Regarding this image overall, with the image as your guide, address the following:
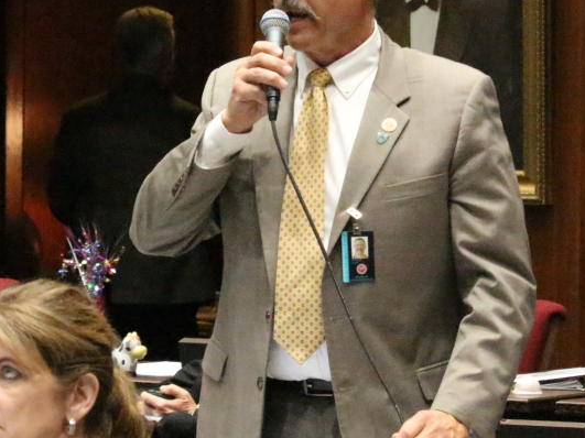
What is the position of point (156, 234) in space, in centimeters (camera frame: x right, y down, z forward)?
(-24, 3, 753)

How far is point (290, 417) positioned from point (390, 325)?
247 mm

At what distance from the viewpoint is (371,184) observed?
7.49 m

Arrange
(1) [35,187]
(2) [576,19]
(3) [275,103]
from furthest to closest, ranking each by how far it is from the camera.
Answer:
(1) [35,187], (2) [576,19], (3) [275,103]

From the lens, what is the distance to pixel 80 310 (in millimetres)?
6746

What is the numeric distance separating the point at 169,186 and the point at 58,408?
2.98ft

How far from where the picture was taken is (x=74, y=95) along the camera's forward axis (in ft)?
70.0

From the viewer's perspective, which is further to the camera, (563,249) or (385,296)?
(563,249)

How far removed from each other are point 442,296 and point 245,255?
0.36 metres

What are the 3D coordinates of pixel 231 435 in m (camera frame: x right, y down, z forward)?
(-0.10, 0.37, 7.50)

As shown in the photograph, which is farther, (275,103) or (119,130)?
(119,130)

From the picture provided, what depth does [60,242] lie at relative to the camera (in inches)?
817

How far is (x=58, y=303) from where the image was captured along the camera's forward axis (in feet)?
22.1

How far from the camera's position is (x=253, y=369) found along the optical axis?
7487mm

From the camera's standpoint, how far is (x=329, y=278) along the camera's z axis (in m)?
7.41

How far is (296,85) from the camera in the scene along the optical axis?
25.2ft

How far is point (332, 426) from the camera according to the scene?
24.6 feet

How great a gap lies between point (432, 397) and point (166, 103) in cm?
1009

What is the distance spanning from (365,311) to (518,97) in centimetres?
862

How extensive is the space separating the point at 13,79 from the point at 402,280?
12.8 m

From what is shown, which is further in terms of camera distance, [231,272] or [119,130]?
[119,130]

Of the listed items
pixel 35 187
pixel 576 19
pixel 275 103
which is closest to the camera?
pixel 275 103

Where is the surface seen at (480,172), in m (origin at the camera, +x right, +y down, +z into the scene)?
(0.33, -0.08, 7.56)
